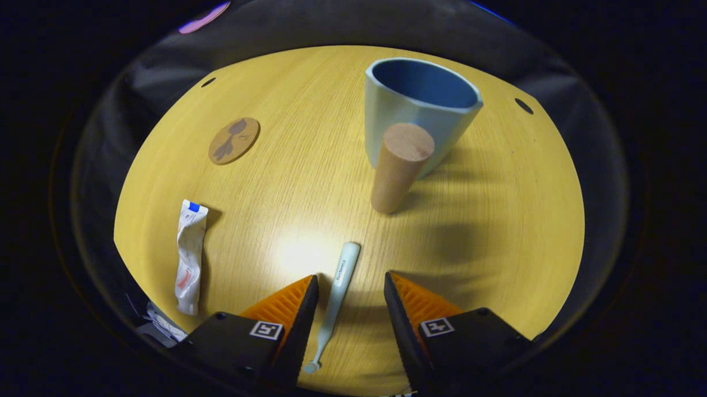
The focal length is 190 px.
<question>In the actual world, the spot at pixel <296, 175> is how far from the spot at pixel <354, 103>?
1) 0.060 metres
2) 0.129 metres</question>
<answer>2)</answer>
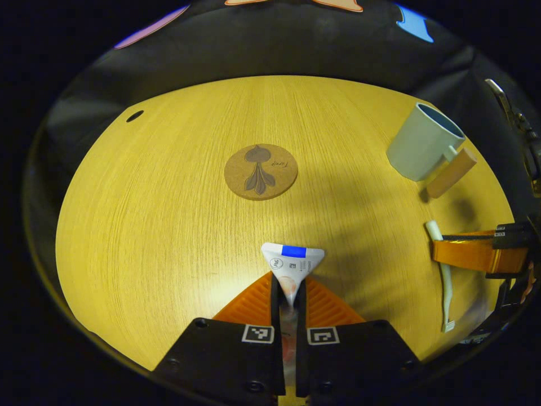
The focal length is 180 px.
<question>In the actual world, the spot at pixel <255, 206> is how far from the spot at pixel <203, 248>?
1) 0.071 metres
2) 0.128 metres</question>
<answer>1)</answer>
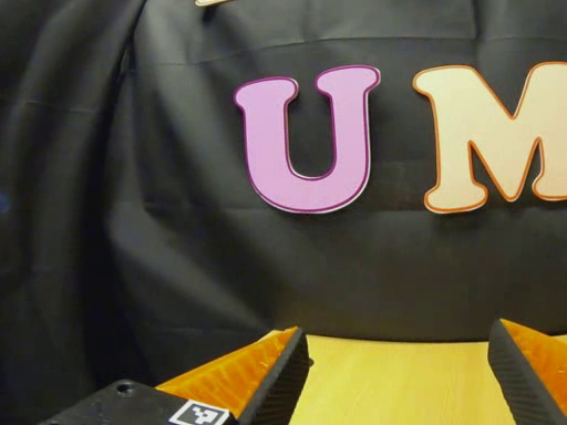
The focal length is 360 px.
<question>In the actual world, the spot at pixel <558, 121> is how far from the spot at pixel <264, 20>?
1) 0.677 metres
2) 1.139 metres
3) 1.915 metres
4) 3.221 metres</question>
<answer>1)</answer>
